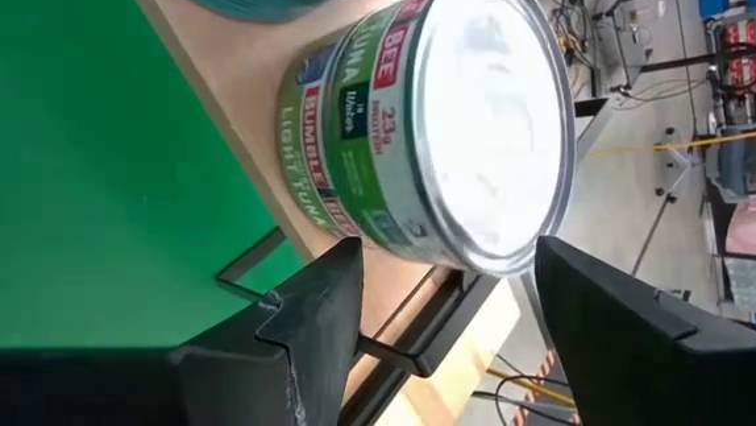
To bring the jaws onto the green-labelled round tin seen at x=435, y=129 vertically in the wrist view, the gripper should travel 32 mm up.
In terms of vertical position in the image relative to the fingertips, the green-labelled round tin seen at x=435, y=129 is further up.
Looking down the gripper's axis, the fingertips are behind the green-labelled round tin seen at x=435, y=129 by 5 mm.
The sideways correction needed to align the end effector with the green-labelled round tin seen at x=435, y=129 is 7 mm to the left.
